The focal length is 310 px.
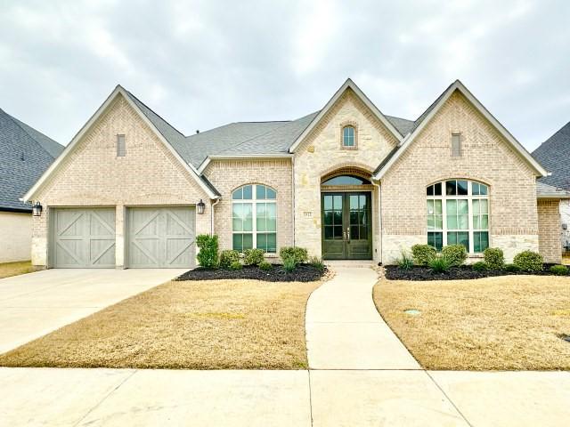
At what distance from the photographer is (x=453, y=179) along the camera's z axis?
11898 millimetres

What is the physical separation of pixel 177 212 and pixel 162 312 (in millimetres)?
7651

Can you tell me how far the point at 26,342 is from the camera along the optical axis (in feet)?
14.7

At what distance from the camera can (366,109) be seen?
12.6 m

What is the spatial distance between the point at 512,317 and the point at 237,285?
6.38 meters

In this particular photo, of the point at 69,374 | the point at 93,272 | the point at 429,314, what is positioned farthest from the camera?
the point at 93,272

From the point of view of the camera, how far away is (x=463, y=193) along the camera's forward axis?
12.0 m

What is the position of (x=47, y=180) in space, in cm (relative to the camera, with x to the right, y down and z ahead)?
(-999, -141, 1288)

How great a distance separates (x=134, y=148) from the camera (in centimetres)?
1285

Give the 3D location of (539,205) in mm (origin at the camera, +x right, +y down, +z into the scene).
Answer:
(10677, -355, 12852)

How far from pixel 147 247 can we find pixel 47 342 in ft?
29.3

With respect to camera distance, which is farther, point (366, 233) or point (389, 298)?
point (366, 233)

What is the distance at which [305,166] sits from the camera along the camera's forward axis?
12672 mm

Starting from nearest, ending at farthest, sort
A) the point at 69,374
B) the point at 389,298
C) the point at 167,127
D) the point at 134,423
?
1. the point at 134,423
2. the point at 69,374
3. the point at 389,298
4. the point at 167,127

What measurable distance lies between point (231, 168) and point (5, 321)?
360 inches

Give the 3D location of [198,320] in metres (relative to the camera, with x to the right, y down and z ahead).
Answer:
(-1.52, 1.88, 5.36)

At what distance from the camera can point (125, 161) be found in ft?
42.2

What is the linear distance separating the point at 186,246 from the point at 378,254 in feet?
25.9

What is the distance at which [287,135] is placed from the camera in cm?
1484

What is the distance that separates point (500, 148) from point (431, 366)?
11.4 metres

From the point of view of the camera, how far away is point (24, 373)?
11.7 ft

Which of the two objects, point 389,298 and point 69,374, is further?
point 389,298

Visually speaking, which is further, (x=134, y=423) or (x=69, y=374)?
(x=69, y=374)
